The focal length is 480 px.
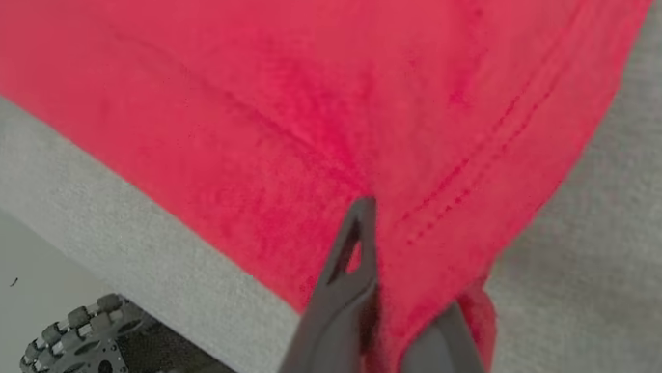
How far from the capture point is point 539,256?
6.13 inches

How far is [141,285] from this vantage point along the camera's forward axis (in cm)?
25.9

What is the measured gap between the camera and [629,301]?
0.468 ft

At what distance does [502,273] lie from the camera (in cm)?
16.2

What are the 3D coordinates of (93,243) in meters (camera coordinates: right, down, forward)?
(-0.132, 0.032, 0.279)

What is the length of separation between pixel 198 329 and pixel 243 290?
0.121ft

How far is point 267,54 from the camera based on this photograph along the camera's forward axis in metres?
0.18

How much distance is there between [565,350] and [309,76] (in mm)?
129

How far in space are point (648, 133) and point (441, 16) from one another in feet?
0.25

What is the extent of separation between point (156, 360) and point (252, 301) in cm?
55.0

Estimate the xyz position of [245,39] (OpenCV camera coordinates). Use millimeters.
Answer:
(-34, -58, 189)

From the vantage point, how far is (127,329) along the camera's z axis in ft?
2.25

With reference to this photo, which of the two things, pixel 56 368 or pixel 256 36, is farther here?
pixel 56 368

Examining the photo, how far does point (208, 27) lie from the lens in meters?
0.20

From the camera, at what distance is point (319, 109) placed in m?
0.17

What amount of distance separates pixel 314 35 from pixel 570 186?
106 mm

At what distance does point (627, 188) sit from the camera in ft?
0.47

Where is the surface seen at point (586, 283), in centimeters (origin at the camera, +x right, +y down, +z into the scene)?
(8.3, 3.2, 14.9)

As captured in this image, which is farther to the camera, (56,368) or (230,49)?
(56,368)
